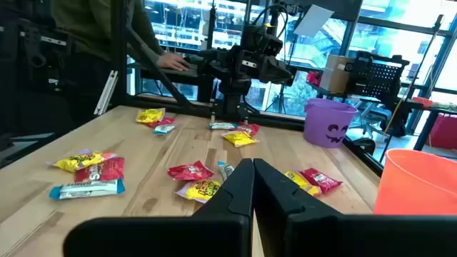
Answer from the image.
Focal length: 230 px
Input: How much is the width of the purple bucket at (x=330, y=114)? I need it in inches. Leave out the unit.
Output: 4.6
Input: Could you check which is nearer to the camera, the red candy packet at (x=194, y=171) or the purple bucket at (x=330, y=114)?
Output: red candy packet
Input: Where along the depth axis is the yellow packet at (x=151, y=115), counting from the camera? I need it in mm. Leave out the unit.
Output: 656
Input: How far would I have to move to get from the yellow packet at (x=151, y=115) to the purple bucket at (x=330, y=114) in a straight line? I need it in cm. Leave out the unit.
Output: 49.6
